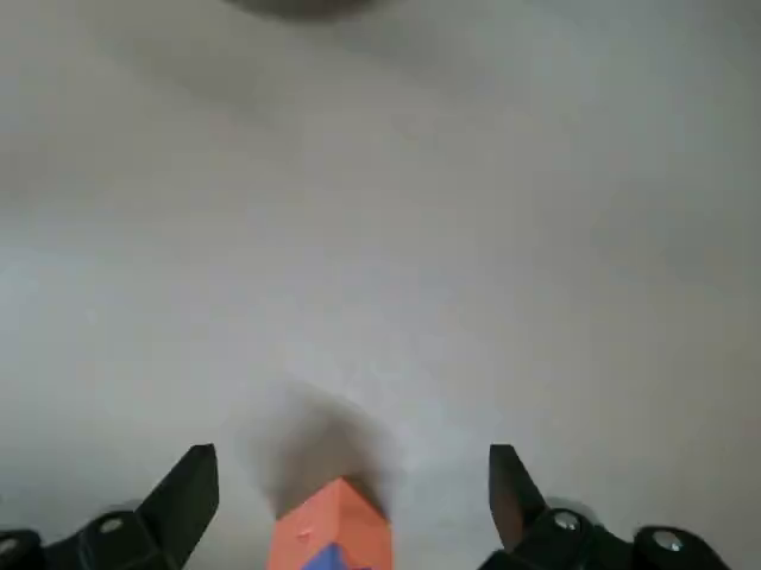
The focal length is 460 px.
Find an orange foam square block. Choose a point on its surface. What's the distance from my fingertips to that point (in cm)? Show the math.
Where the fingertips would meet: at (356, 448), depth ≈ 15.6 cm
Orange foam square block: at (337, 515), depth ≈ 29.8 cm
Forward = object depth - fingertip depth = 29.8 - 15.6 = 14.2 cm
Right of the fingertips ≈ -2.1 cm
Down from the fingertips ≈ 9.4 cm
Total distance = √(forward² + right² + down²) = √(14.2² + (-2.1)² + 9.4²) = 17.2 cm
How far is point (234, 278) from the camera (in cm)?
29.2
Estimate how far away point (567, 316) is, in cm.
31.6
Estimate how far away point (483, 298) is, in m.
0.308
